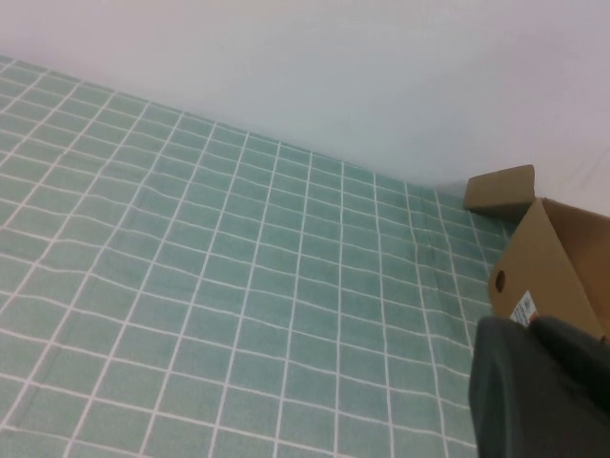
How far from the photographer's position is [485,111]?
0.767 m

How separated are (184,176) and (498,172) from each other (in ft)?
1.286

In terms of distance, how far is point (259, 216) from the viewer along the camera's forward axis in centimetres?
67.3

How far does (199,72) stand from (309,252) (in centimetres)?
32.0

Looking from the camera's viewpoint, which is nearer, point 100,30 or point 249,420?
point 249,420

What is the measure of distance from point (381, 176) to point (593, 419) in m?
0.775

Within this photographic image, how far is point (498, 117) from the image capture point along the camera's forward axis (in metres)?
0.770

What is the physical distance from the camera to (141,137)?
0.747m

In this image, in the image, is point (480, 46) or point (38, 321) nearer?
point (38, 321)

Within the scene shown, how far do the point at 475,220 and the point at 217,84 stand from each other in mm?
402

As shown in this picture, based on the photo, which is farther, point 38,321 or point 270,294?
point 270,294

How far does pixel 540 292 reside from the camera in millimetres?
554

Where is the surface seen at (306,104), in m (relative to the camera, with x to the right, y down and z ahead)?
(0.007, -0.185, 0.797)

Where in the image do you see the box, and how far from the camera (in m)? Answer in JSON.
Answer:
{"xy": [562, 259], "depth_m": 0.532}

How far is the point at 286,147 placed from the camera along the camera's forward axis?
0.829 m

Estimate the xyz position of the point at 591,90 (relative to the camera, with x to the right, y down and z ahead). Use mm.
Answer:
(366, -186, 733)

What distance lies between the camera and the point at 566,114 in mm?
758

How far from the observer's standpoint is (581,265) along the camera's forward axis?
65.9 centimetres
